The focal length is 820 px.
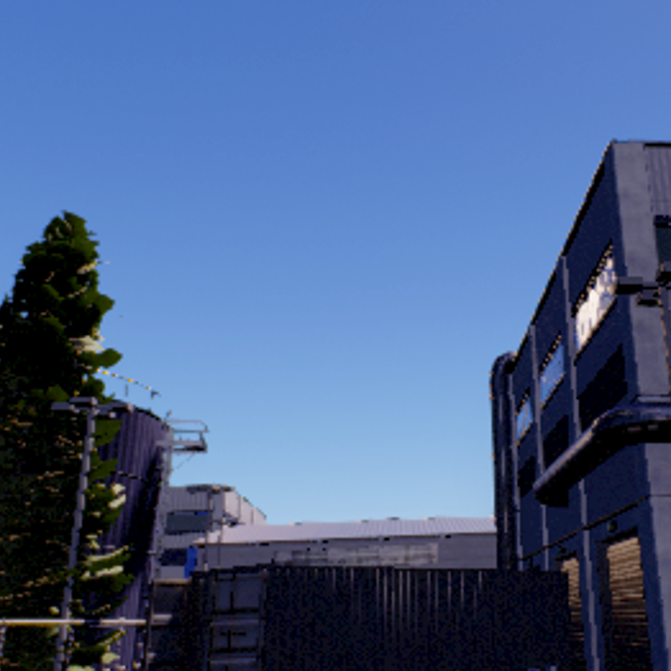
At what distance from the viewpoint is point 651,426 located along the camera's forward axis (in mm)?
18312

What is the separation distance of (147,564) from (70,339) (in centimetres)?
1238

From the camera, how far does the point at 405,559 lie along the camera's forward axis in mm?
64748

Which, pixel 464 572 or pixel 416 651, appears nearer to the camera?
pixel 416 651

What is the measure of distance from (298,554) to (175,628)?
50.2 metres

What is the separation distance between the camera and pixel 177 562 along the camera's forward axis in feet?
263

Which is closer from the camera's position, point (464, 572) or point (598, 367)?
point (464, 572)

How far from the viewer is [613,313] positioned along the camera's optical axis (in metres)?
22.9

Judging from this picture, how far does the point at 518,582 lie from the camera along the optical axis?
840 inches

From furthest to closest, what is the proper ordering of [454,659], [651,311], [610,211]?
[610,211], [651,311], [454,659]

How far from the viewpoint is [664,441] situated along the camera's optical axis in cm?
1852

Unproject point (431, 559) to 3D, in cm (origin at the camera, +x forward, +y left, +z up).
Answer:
(6455, -802, -1738)

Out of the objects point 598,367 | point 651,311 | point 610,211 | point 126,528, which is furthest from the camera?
point 126,528

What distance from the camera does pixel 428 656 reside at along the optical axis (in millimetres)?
18297

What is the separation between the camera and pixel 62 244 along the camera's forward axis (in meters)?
34.4

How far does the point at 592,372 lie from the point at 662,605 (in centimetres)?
899

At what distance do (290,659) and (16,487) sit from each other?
1753 centimetres

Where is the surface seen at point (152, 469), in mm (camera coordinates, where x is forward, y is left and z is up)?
(41631, 7922, -6195)

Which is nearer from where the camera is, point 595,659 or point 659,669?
point 659,669

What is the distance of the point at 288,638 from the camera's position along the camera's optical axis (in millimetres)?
15832

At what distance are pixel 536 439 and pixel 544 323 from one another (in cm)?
522

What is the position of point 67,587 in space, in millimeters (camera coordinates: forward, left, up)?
(29030, 7967, -7926)

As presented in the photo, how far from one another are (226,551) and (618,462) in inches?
1887
